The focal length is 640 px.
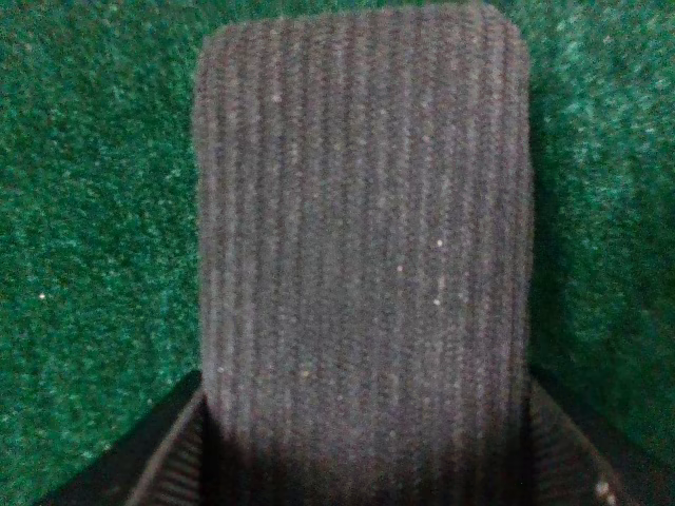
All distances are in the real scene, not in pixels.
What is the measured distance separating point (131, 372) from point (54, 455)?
27mm

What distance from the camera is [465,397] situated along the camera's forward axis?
99mm

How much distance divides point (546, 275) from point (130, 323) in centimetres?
9.9

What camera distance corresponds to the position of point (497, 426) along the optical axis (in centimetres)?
10.0

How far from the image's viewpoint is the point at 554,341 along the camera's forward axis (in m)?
0.15

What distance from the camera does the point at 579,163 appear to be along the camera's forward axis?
15.1cm

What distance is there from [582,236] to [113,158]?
0.11 metres

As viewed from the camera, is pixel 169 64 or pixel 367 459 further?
pixel 169 64

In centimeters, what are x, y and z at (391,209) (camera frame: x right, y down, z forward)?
(0.9, -0.6, 9.8)

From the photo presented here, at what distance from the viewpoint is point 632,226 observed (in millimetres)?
150

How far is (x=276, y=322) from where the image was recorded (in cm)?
9.9

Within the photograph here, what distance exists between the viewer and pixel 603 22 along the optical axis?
0.495 feet

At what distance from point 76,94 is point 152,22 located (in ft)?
0.08

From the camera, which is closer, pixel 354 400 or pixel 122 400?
pixel 354 400

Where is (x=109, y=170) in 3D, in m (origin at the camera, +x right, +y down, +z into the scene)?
(-0.054, -0.019, 0.153)

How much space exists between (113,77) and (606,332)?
13.0cm

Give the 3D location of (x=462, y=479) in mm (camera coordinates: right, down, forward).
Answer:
(19, 35, 100)

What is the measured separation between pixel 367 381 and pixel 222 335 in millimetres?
24

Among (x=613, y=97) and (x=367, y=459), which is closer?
(x=367, y=459)

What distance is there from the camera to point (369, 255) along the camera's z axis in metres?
0.10

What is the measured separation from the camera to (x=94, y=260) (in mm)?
153
